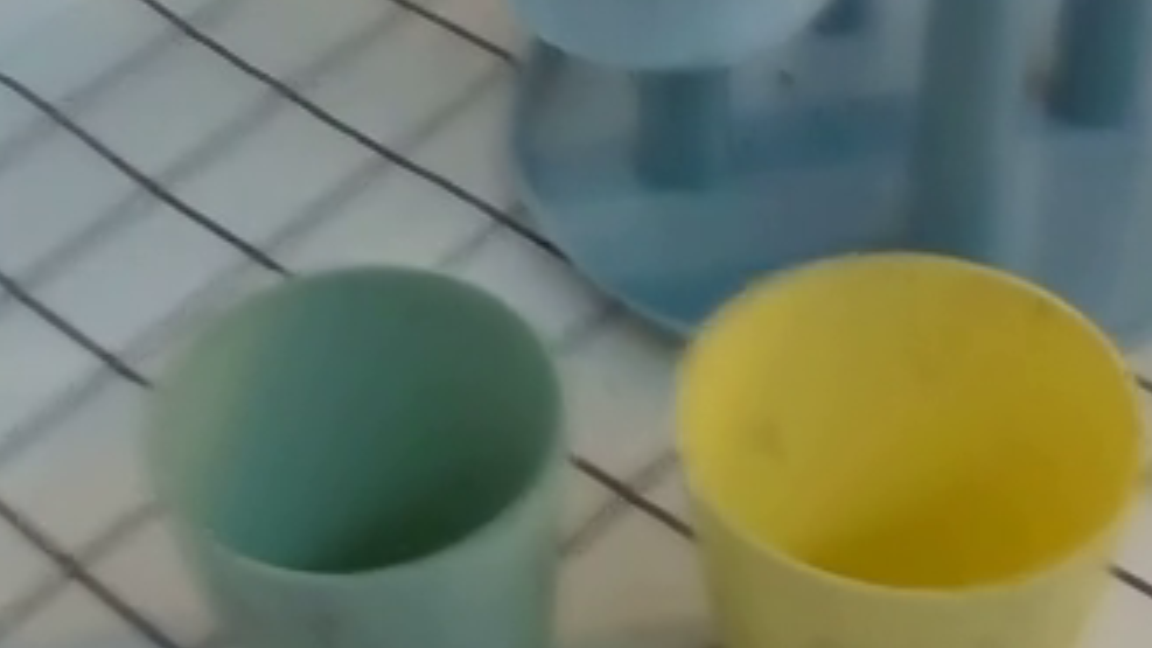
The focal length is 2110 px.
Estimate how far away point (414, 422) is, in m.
0.426
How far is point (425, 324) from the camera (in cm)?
41.6
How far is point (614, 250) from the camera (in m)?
0.550
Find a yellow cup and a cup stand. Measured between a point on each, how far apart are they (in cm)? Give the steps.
Yellow cup: at (908, 429), depth ≈ 40.2 cm
Cup stand: at (1143, 211), depth ≈ 52.8 cm
Offset across the image ≈ 11.0 cm
Depth offset = 52.8 − 40.2 = 12.6 cm
Distance = √(offset across the image² + depth offset²) = √(11.0² + 12.6²) = 16.7 cm
